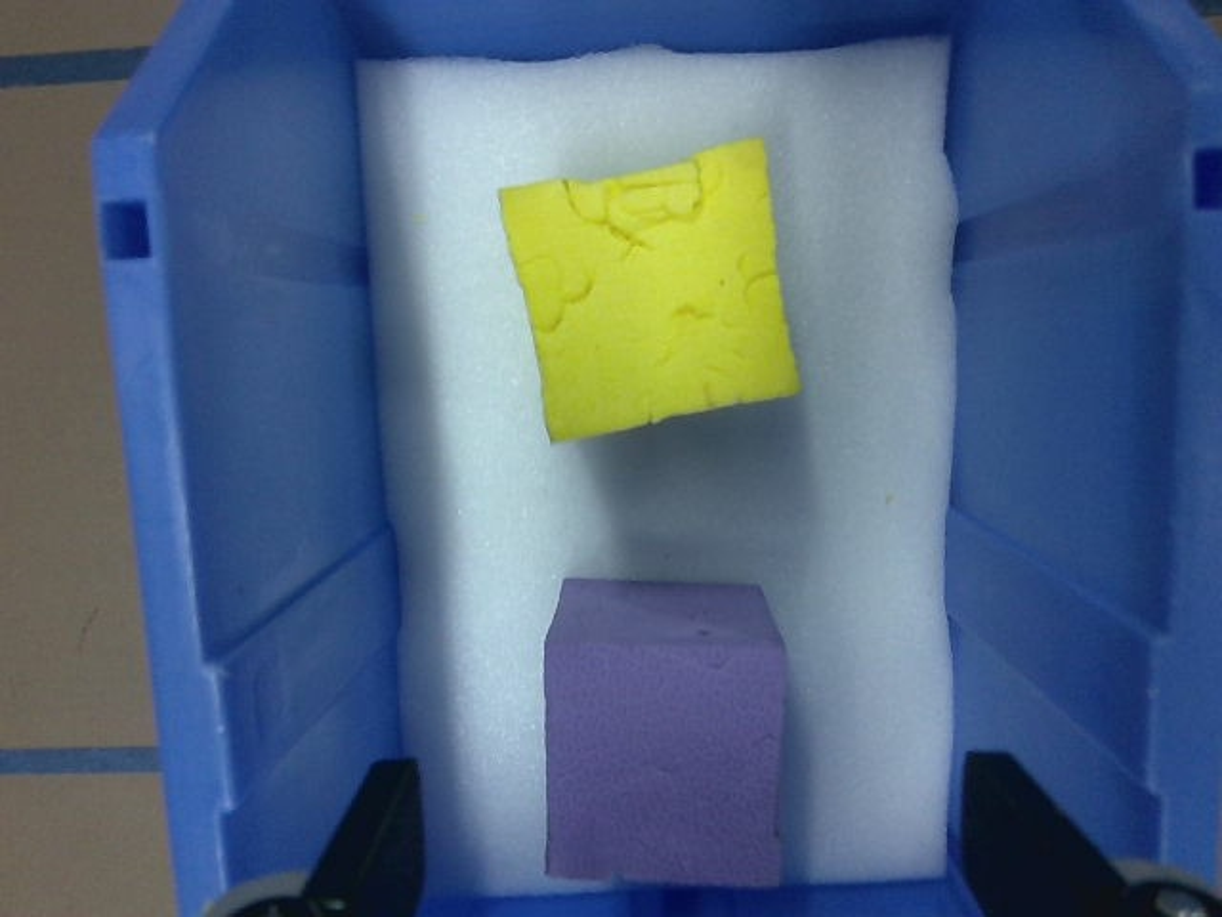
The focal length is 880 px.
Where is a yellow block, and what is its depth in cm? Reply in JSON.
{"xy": [650, 287], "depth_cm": 21.0}
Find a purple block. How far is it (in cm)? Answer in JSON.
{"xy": [665, 726], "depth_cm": 21.3}
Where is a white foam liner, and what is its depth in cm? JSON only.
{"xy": [459, 230], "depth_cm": 24.5}
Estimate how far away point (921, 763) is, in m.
0.260
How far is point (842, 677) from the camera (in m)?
0.258
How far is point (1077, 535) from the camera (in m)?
0.193
